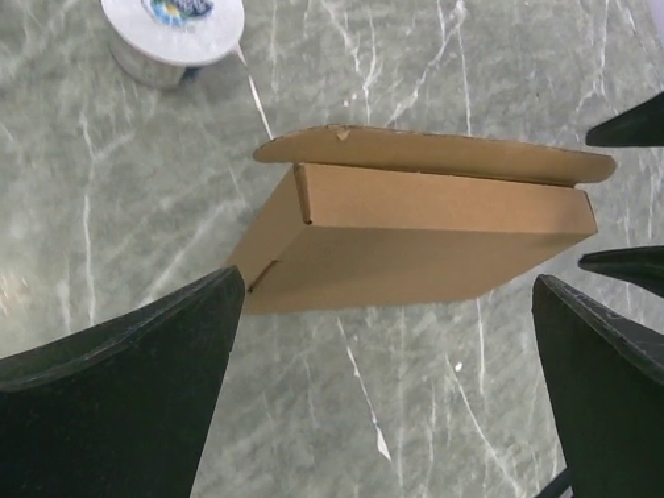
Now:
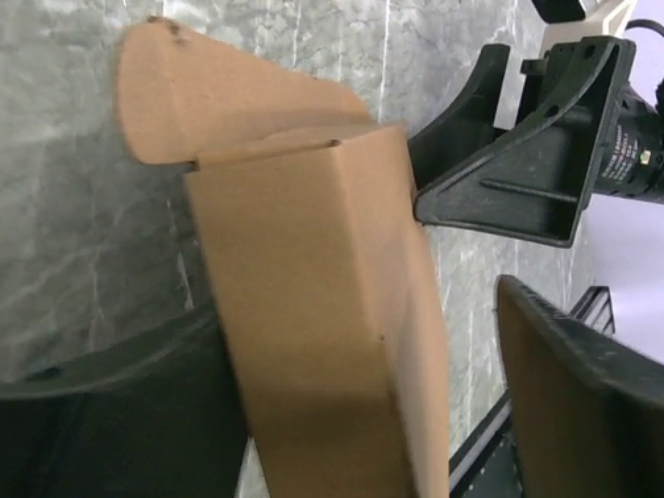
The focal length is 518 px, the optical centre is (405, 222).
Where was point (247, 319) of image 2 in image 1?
moved
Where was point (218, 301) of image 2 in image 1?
on the gripper
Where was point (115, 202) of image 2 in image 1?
[311, 325]
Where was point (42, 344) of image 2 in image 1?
[289, 403]
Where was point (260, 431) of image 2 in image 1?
moved
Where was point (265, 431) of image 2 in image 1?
moved
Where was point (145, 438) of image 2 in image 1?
on the gripper
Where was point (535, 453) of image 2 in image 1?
on the gripper
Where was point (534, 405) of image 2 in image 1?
on the gripper
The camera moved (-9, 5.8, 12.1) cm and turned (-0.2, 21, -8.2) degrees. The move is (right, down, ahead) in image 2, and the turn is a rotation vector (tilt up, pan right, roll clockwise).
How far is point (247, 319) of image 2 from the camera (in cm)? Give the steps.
Same point in image 1: it moved, so can't triangulate
Depth: about 9.9 cm
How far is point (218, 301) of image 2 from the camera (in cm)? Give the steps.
Same point in image 1: it moves with the camera, so can't triangulate
Depth: about 9.8 cm
